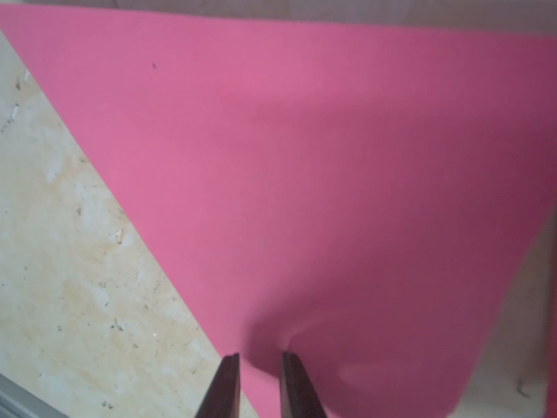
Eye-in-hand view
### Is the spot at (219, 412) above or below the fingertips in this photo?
The spot at (219, 412) appears below the fingertips in the photo.

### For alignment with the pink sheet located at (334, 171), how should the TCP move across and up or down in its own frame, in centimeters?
The in-plane displacement from the gripper axis to the pink sheet located at (334, 171) amounts to 2.0 cm right and 6.0 cm up.

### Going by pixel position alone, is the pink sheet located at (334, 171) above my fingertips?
Yes.

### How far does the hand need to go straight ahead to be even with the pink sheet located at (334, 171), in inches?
The pink sheet located at (334, 171) is 0.5 in ahead.

